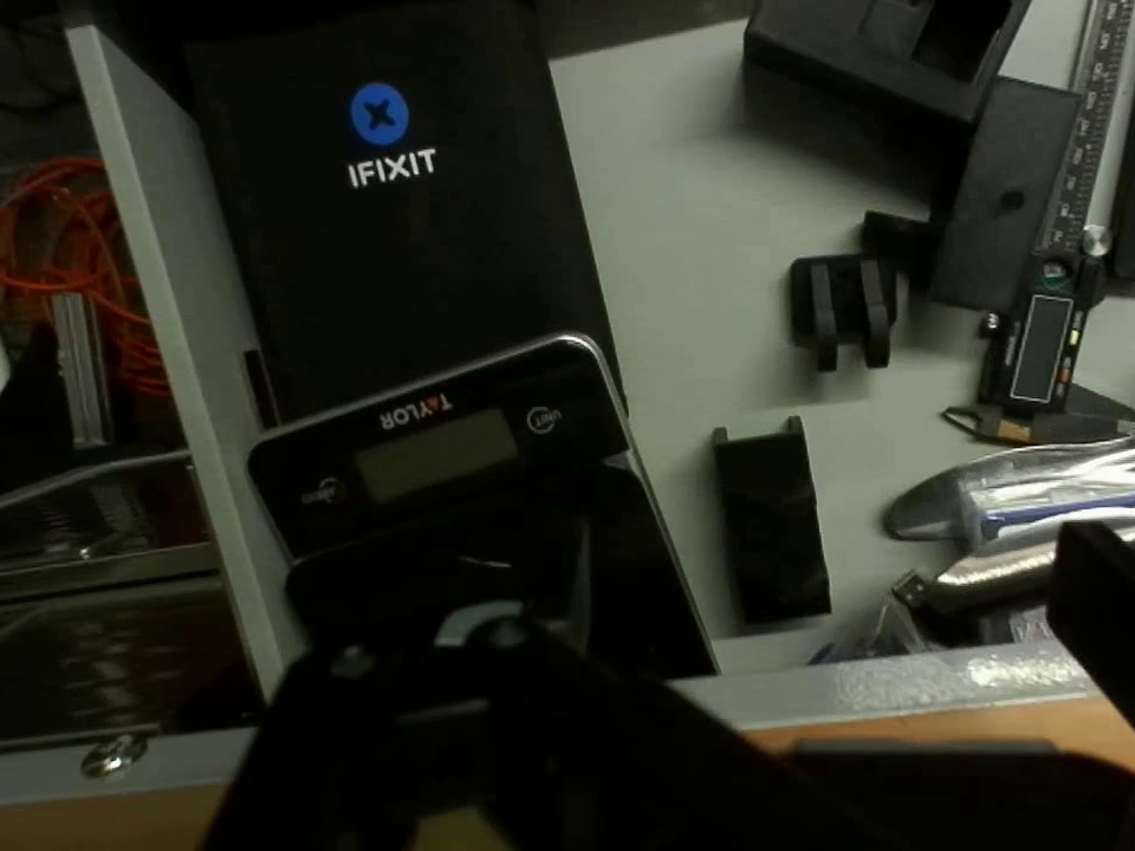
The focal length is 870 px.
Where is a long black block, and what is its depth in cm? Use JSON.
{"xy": [772, 526], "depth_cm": 35.2}
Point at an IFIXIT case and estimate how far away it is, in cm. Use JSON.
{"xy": [395, 235], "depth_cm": 32.8}
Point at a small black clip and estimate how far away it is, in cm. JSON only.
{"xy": [843, 301], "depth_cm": 33.4}
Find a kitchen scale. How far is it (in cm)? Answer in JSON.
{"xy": [430, 473], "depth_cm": 34.4}
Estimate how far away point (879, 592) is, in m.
0.38
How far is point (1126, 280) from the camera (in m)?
0.33
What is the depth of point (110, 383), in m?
1.18
